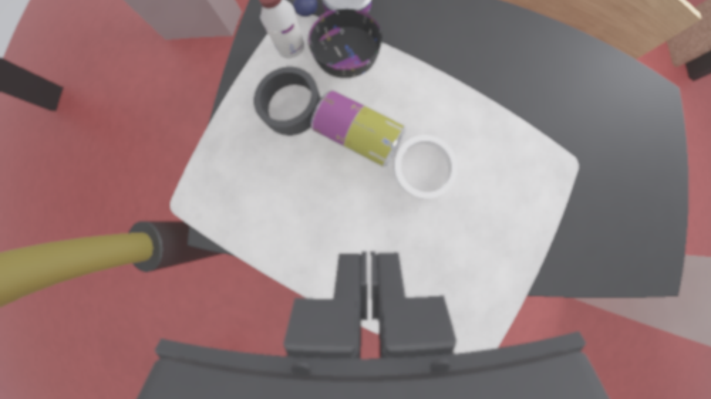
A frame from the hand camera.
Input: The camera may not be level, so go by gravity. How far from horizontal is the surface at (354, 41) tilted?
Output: roughly 0 degrees
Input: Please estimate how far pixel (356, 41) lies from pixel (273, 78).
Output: roughly 6.0 inches
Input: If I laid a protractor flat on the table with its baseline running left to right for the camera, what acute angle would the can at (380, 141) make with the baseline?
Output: roughly 28 degrees
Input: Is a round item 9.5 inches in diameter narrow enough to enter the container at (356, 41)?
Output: no
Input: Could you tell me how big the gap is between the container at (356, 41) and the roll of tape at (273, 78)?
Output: roughly 1.0 inches
